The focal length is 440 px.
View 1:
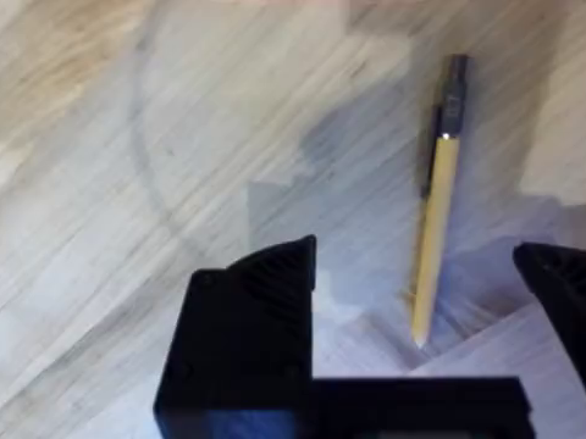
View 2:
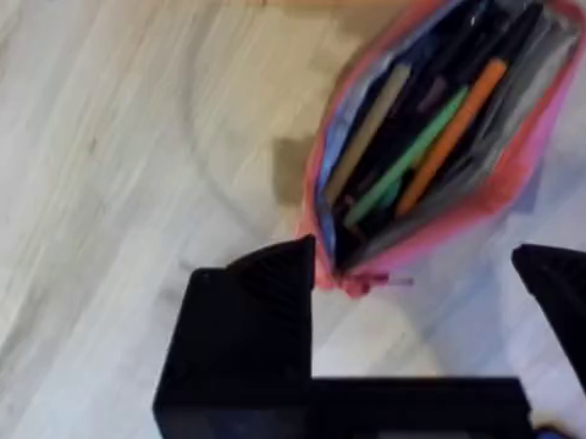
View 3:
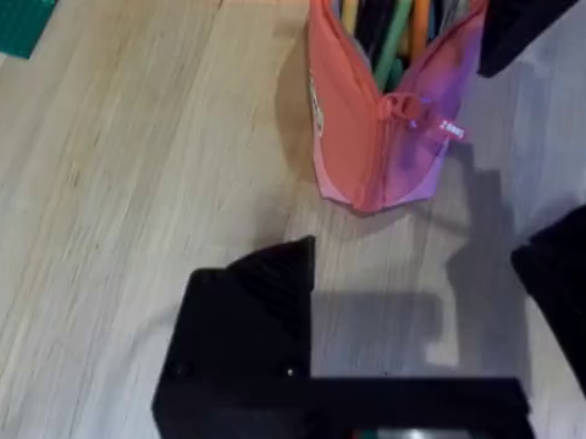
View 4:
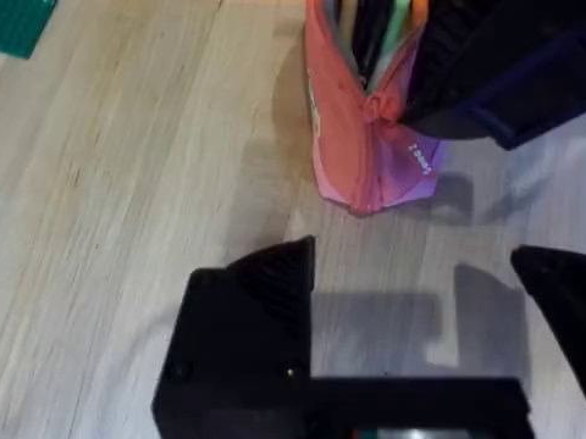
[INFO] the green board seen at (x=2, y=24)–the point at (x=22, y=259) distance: 0.178 metres
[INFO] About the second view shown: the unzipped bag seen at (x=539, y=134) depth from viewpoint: 0.227 metres
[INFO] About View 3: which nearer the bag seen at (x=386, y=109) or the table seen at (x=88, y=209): the bag
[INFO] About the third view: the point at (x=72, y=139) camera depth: 0.316 metres
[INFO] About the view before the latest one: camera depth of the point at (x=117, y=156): 0.311 metres
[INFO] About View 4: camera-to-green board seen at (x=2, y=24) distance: 0.337 metres
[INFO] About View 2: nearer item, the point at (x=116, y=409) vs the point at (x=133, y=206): the point at (x=133, y=206)
